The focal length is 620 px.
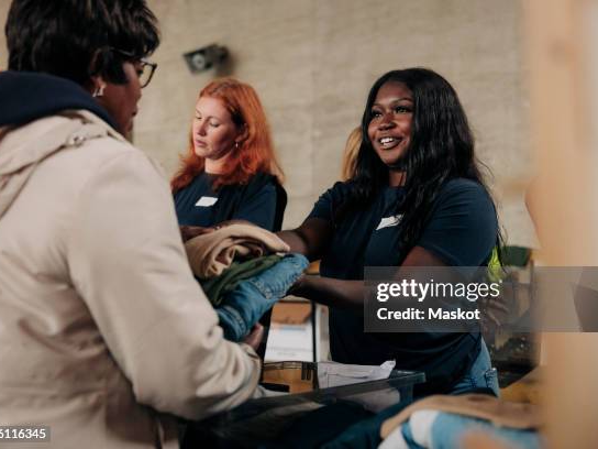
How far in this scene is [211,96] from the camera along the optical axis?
1.84 metres

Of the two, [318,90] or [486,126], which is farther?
[318,90]

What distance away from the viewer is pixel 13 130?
82 cm

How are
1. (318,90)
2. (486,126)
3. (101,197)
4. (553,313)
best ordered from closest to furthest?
(553,313)
(101,197)
(486,126)
(318,90)

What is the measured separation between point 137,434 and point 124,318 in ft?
0.64

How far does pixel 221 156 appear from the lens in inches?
72.9

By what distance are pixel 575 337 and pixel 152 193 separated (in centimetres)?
50

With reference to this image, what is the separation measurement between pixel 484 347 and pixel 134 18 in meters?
1.02

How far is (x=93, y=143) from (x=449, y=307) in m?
0.78

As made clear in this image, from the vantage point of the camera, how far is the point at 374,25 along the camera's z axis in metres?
4.14

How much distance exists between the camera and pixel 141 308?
0.72 m

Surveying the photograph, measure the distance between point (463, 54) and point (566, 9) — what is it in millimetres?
3482

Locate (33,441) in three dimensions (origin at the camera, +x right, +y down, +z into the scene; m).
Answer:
(-0.33, 0.27, 0.78)

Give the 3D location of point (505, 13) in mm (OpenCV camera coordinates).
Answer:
(1268, -1295, 3811)

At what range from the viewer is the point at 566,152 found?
1.68 ft

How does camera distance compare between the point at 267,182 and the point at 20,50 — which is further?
the point at 267,182

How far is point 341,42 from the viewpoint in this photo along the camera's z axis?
4.24 meters

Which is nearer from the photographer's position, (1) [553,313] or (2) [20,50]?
(1) [553,313]

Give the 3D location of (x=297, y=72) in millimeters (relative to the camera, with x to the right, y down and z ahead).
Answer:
(-12, -1092, 4457)

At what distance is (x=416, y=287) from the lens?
1.19m

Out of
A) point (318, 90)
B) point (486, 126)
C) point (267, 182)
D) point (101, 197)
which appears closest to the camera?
point (101, 197)

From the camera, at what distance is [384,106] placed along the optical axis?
1.44m

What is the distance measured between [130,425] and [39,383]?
13 cm
